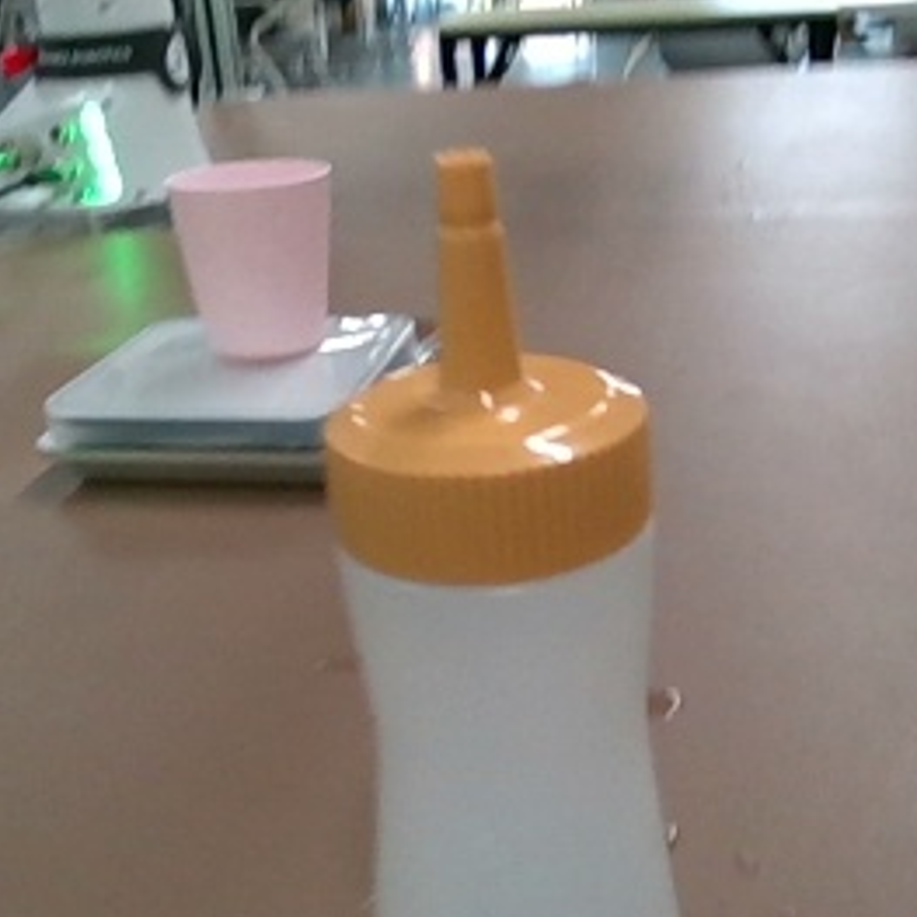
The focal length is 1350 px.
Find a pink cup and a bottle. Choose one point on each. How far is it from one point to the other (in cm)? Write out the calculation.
Pink cup: pixel (252, 256), depth ≈ 61.6 cm
Bottle: pixel (514, 807), depth ≈ 21.1 cm
Difference across the image ≈ 19.6 cm
Depth difference = 61.6 − 21.1 = 40.5 cm
Total distance = √(difference across the image² + depth difference²) = √(19.6² + 40.5²) = 45.0 cm
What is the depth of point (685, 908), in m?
0.341
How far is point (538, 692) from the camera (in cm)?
20.6
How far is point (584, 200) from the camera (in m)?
1.100
